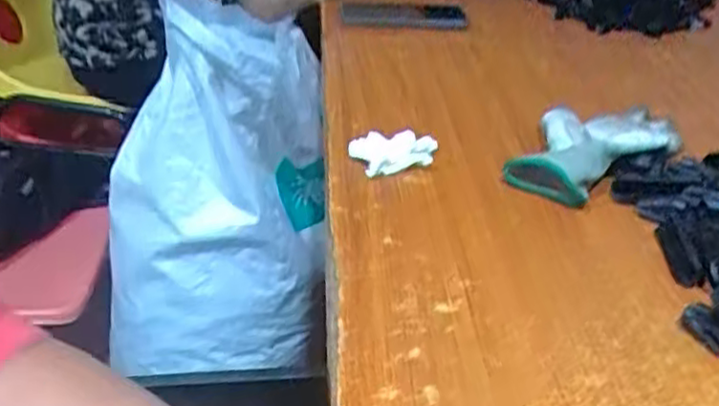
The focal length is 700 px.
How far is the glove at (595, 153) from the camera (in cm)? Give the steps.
Edges: (511, 186), (646, 107)
Physical size ≈ 13.7 cm
Size in pixels = √((646 − 511)² + (186 − 107)²) = 156 px
Distance from the camera = focal length × physical size ÷ size in pixels = 700 × 13.7 ÷ 156 = 61.5 cm
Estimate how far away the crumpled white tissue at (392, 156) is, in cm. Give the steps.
Edges: (349, 156), (438, 145)
Physical size ≈ 7.6 cm
Size in pixels = √((438 − 349)² + (156 − 145)²) = 90 px
Distance from the camera = focal length × physical size ÷ size in pixels = 700 × 7.6 ÷ 90 = 59.1 cm
